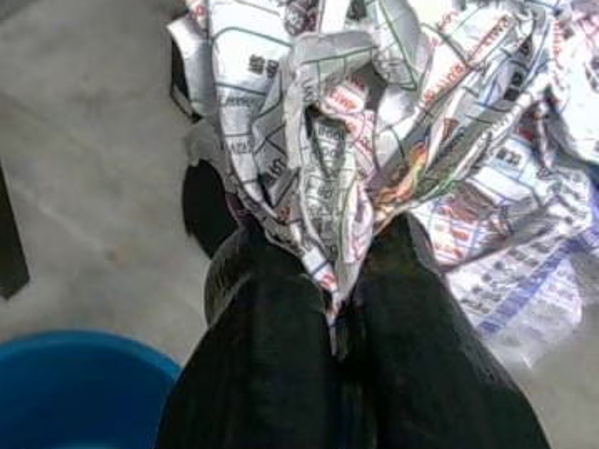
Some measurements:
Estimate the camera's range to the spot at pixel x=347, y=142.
around 8.7 centimetres
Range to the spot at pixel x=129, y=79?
around 100.1 centimetres
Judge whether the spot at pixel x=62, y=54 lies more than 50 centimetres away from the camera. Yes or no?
yes
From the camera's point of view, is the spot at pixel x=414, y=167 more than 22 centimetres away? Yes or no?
no
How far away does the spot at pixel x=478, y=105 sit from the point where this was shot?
around 10.0 centimetres
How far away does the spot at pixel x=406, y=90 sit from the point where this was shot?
around 9.3 centimetres
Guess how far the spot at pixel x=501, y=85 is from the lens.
around 10.2 centimetres
